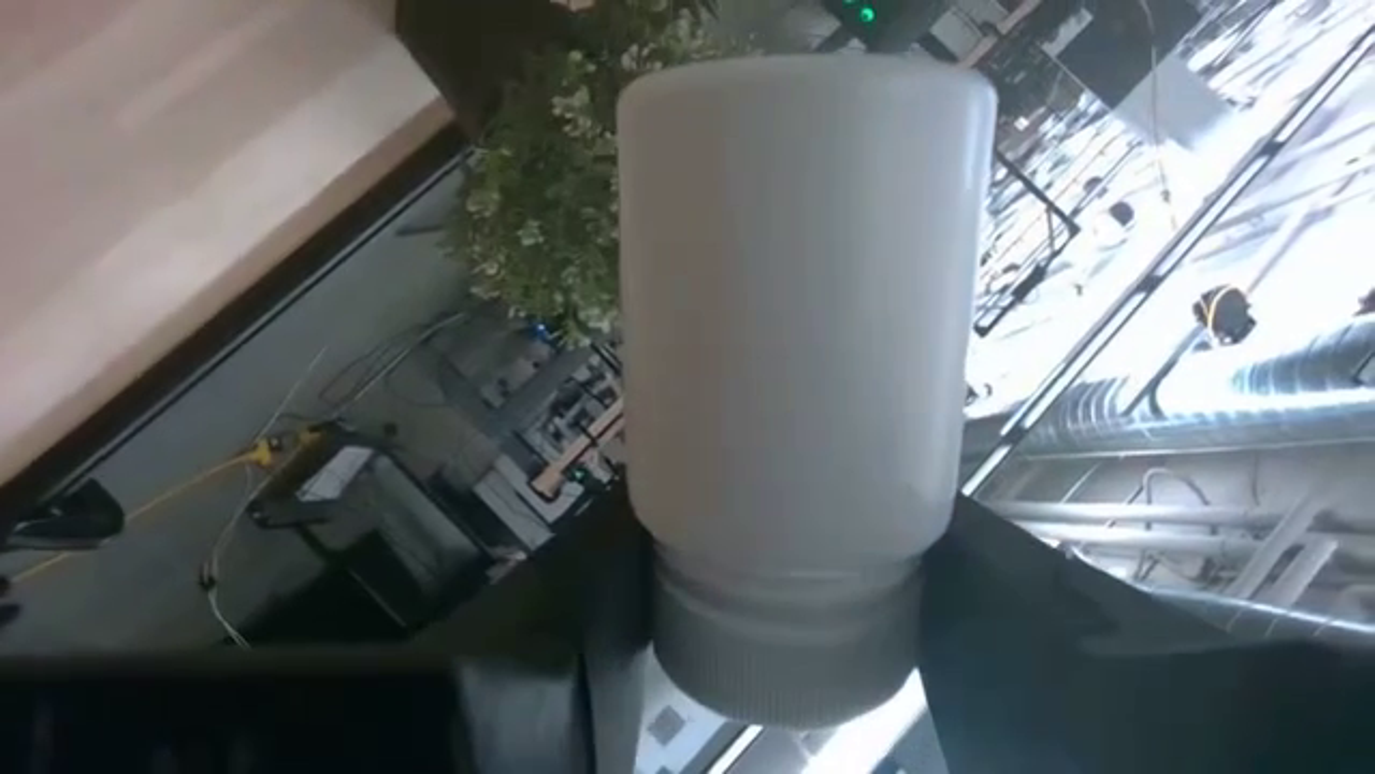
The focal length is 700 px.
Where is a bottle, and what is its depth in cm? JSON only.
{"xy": [804, 160], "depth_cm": 6.8}
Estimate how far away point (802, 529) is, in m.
0.076
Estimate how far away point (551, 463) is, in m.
3.632
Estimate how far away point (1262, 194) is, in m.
3.623
